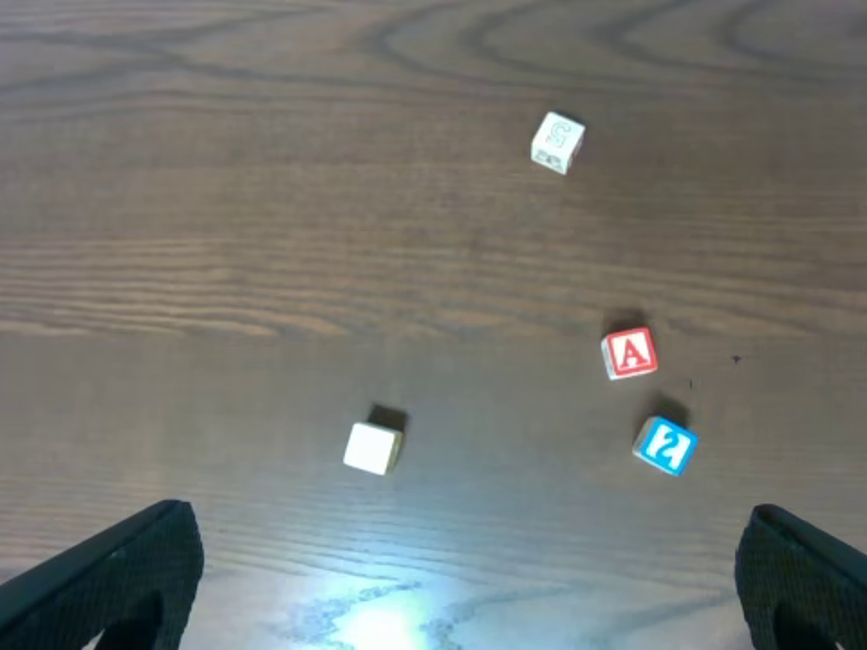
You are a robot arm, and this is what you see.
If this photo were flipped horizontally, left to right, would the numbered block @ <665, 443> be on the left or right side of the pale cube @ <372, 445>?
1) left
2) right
1) left
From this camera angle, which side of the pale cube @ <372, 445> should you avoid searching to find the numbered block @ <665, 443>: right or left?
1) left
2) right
1) left
